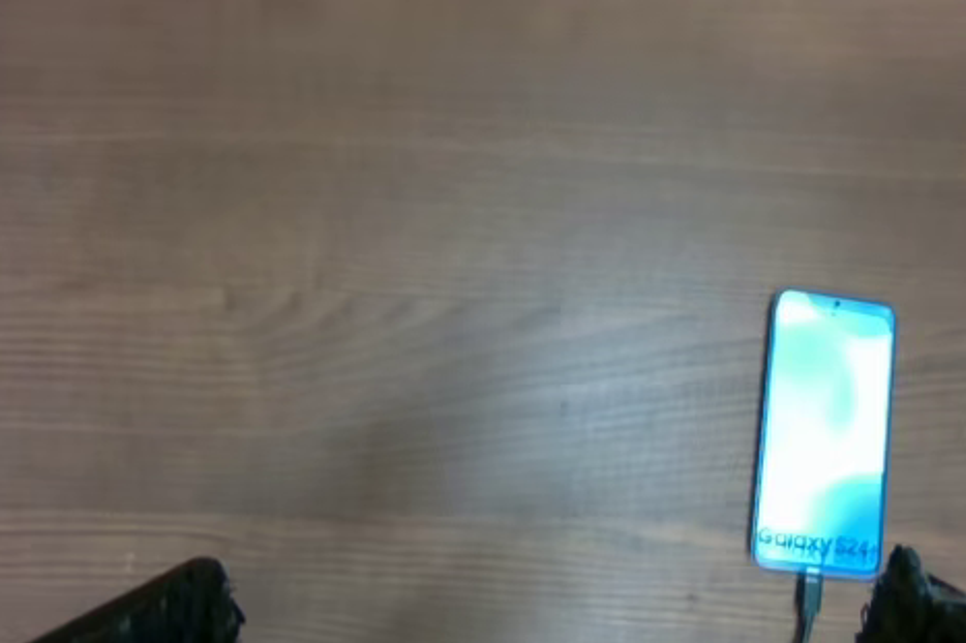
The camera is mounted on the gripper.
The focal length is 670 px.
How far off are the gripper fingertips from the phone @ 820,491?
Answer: 32.7 cm, roughly.
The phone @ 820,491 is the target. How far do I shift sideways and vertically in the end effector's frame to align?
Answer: It's 14.7 cm right and 16.4 cm down in the gripper's frame.
